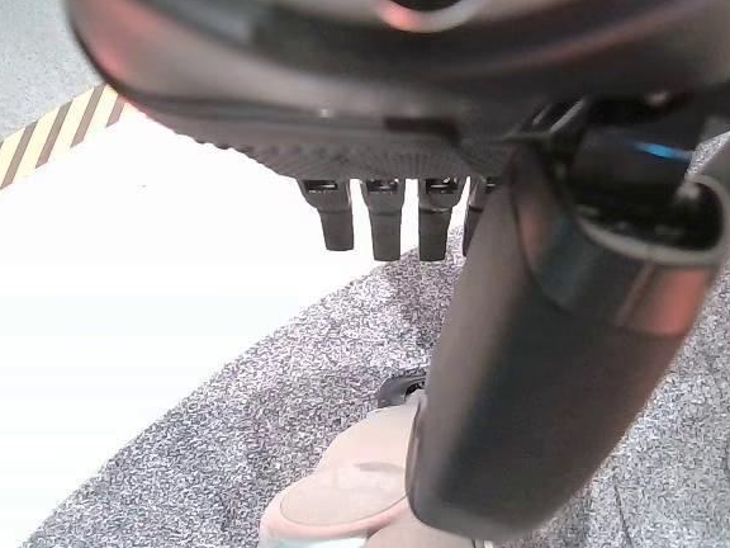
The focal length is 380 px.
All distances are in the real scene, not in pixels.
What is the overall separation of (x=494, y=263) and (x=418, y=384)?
410 mm

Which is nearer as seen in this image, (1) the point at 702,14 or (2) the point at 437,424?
(1) the point at 702,14

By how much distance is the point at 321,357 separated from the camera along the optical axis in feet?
1.589

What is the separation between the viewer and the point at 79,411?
0.494m

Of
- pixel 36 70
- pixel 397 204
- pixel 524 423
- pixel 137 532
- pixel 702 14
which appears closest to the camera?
pixel 702 14

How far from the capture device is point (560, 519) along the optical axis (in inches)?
16.36

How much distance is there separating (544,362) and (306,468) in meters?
0.461

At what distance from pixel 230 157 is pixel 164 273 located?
17.7 cm

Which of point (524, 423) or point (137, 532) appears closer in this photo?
point (524, 423)

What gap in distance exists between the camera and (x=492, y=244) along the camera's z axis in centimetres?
6.3

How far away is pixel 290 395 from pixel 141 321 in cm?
21.4

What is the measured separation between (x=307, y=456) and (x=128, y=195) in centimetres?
41.6

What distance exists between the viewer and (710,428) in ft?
1.383

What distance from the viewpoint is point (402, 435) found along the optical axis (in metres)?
0.225

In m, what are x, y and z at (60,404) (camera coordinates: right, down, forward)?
(-0.368, 0.158, 0.498)

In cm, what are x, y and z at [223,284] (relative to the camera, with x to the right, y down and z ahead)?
(-18.1, 1.4, 51.5)

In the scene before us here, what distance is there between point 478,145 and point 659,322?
3.8 cm

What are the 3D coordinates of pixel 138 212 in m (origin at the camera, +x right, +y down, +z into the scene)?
(-0.300, -0.082, 0.546)

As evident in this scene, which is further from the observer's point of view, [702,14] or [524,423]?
[524,423]

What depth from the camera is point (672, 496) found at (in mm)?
411

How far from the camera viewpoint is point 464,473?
0.251 ft

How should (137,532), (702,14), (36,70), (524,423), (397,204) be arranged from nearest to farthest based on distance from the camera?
(702,14) → (524,423) → (397,204) → (137,532) → (36,70)

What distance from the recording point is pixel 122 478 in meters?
0.469
